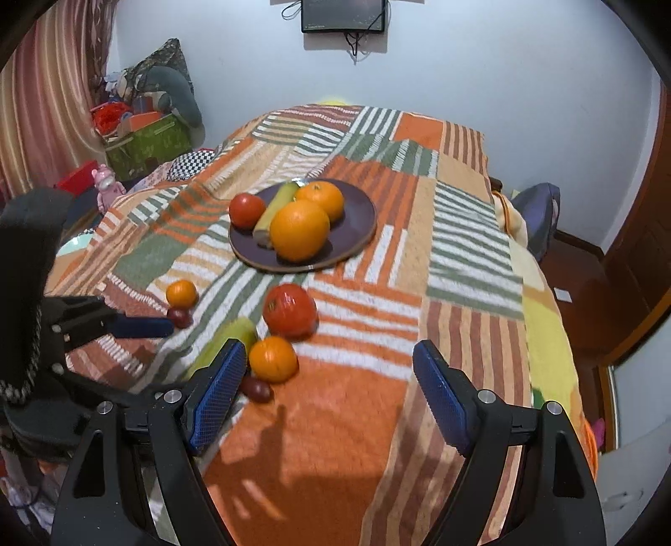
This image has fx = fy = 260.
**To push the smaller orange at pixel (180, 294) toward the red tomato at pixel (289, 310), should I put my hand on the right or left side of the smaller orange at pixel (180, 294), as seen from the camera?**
left

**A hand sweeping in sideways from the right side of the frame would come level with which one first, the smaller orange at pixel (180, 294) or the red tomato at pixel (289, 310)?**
the red tomato

